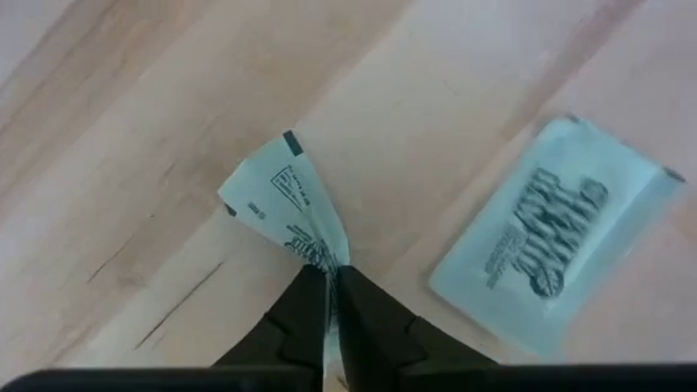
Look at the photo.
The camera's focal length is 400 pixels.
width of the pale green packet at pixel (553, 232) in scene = 3.3 centimetres
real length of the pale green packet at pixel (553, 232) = 5.6 centimetres
